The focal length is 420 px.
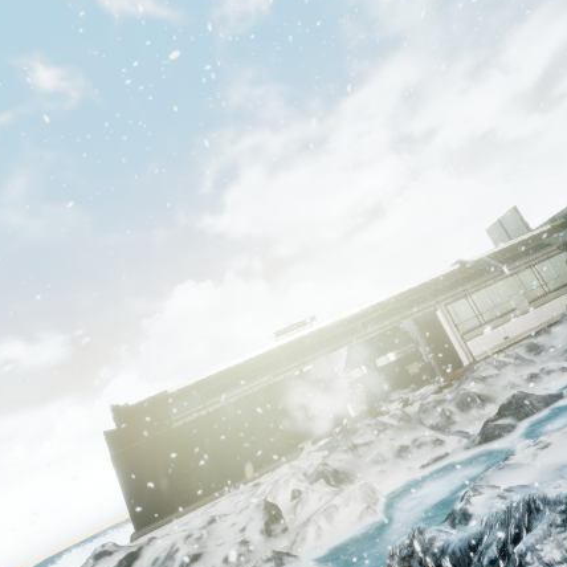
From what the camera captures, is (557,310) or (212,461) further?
(557,310)

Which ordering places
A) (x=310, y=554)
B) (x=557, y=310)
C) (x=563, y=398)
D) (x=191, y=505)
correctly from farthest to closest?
(x=557, y=310)
(x=191, y=505)
(x=563, y=398)
(x=310, y=554)

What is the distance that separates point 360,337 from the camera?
17.7 m

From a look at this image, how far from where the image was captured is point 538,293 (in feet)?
60.3

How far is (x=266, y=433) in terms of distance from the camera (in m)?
15.8

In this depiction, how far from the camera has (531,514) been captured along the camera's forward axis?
3.40 meters

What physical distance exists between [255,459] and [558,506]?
1358 centimetres

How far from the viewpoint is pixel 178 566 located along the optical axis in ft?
29.6

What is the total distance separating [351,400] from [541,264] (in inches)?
429

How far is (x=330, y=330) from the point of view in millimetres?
19655

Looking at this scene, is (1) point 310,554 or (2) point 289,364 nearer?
(1) point 310,554

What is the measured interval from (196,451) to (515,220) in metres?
23.7

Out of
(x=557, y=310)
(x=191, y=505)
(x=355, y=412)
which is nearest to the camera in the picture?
(x=191, y=505)

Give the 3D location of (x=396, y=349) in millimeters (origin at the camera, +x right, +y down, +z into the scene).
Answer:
(7101, 4206, 25940)

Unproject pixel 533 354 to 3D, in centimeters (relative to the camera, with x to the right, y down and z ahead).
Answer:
(928, 269, 1516)

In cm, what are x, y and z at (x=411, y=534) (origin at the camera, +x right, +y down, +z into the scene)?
(155, 306, 493)

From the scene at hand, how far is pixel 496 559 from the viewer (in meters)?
3.70

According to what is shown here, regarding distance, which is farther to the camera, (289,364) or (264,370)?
(264,370)

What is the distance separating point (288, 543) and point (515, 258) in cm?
2263

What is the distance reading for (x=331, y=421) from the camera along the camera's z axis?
16.2 m

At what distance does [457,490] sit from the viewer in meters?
8.12

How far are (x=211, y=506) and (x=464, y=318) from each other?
1234 cm

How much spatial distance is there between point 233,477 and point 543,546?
13.8m
